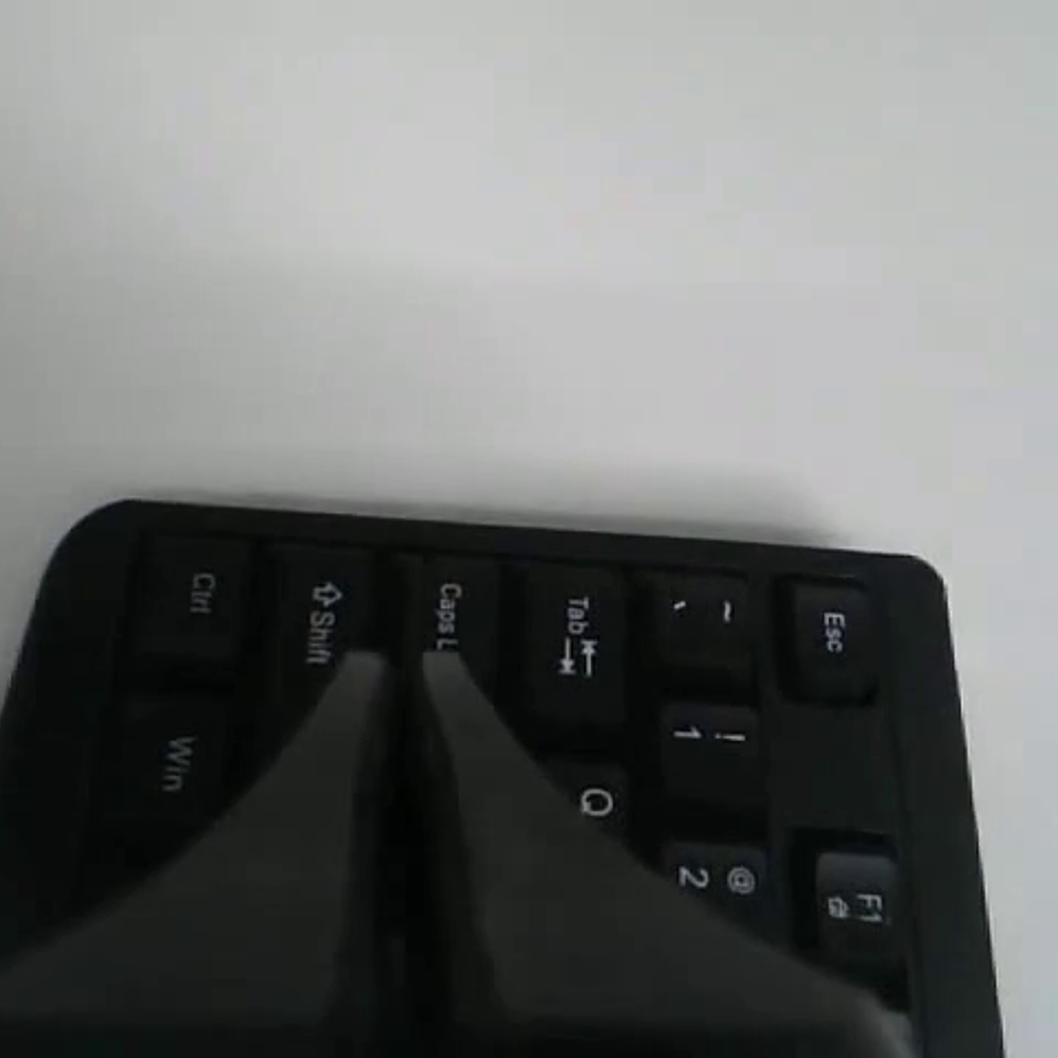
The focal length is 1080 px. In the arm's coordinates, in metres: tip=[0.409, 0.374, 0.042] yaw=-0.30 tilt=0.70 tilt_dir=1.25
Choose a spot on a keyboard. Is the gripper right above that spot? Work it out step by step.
Keyboard: pixel (743, 706)
Spot straight below the gripper: (381, 813)
Offset right in the image ~ 0.052 m
Offset up in the image ~ 0.015 m
Image right, in the arm's axes = (cos(yaw), sin(yaw)) = (cos(-0.30), sin(-0.30)) = (0.955, -0.296)
Image up, in the arm's axes = (-sin(yaw), cos(yaw)) = (0.296, 0.955)
Move = offset right * image right + offset up * image up = 0.052 * (0.955, -0.296) + 0.015 * (0.296, 0.955) = (0.054, -0.001) m
New position = tip + move = (0.409, 0.374) + (0.054, -0.001) = (0.463, 0.373) m
Distance to move = sqrt(0.054**2 + (-0.001)**2) = 0.054 m
Lined up (within 0.02 m)? 0.054 >= 0.02, so no
